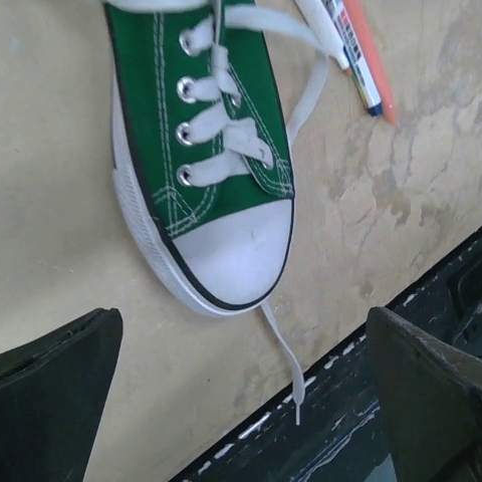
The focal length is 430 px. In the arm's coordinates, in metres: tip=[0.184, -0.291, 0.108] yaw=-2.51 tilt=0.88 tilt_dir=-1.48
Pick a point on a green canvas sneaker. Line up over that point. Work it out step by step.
Green canvas sneaker: at (203, 173)
Where the gripper would land: (171, 283)
Offset right in the picture ≈ 0.006 m
Offset up in the picture ≈ 0.052 m
Picture right, in the arm's axes = (cos(yaw), sin(yaw)) = (cos(-2.51), sin(-2.51)) = (-0.807, -0.590)
Picture up, in the arm's axes = (-sin(yaw), cos(yaw)) = (0.590, -0.807)
Move = offset right × picture right + offset up × picture up = 0.006 × (-0.807, -0.590) + 0.052 × (0.590, -0.807) = (0.026, -0.046) m
Goal = tip + move = (0.184, -0.291) + (0.026, -0.046) = (0.210, -0.337) m
Distance to move = √(0.026² + (-0.046)²) = 0.053 m
Already lined up (within 0.02 m)? 0.053 ≥ 0.02, so no
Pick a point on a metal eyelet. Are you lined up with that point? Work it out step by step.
Metal eyelet: at (185, 82)
Where the gripper would land: (171, 283)
Offset right in the picture ≈ -0.005 m (as if seen from straight overhead; perspective puts the point's pixel right of the landing spot)
Offset up in the picture ≈ 0.085 m
Picture right, in the arm's axes = (cos(yaw), sin(yaw)) = (cos(-2.51), sin(-2.51)) = (-0.807, -0.590)
Picture up, in the arm's axes = (-sin(yaw), cos(yaw)) = (0.590, -0.807)
Move = offset right × picture right + offset up × picture up = -0.005 × (-0.807, -0.590) + 0.085 × (0.590, -0.807) = (0.054, -0.066) m
Goal = tip + move = (0.184, -0.291) + (0.054, -0.066) = (0.238, -0.357) m
Distance to move = √(0.054² + (-0.066)²) = 0.085 m
Lined up (within 0.02 m)? 0.085 ≥ 0.02, so no
